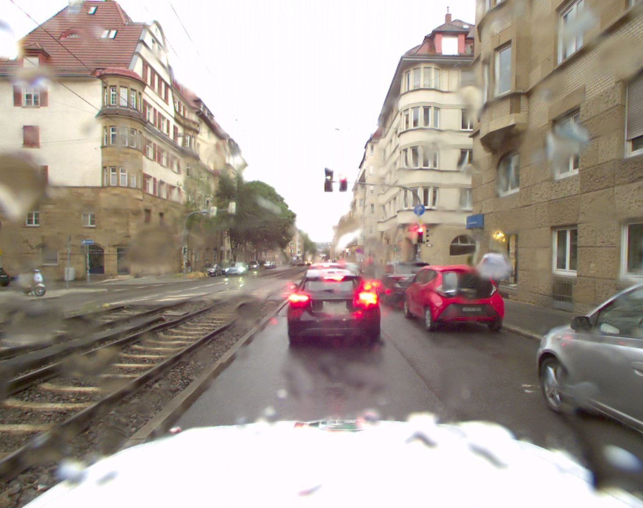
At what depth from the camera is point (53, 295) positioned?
59.8 ft

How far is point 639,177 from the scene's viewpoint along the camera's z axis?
29.7 feet

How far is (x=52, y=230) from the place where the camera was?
1365 inches

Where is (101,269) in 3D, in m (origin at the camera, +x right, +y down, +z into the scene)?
(-18.45, 1.33, 35.10)

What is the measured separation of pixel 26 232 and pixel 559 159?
126ft

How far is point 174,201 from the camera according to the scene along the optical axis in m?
38.8

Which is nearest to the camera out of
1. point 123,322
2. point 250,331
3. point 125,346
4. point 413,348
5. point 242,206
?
point 413,348

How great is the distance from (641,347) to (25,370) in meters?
7.35

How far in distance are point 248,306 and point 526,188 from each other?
10.8 meters

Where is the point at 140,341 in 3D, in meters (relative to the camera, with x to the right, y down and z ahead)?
(-3.74, 1.79, 8.62)

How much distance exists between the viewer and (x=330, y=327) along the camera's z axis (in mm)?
7628

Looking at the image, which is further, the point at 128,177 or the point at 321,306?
the point at 128,177

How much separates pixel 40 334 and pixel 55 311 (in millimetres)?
4083

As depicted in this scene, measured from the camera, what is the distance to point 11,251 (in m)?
34.7

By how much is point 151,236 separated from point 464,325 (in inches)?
1403

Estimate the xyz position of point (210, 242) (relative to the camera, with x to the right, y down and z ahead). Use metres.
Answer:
(-15.68, -1.58, 59.00)

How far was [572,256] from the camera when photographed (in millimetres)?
12431

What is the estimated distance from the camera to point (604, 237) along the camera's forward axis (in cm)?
1016

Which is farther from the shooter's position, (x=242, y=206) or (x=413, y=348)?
(x=242, y=206)

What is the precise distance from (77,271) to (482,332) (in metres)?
34.9

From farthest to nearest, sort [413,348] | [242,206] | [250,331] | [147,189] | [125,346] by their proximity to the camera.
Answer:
1. [242,206]
2. [147,189]
3. [250,331]
4. [125,346]
5. [413,348]

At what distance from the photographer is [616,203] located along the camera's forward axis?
9.77 meters

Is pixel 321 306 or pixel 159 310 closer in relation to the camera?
pixel 321 306
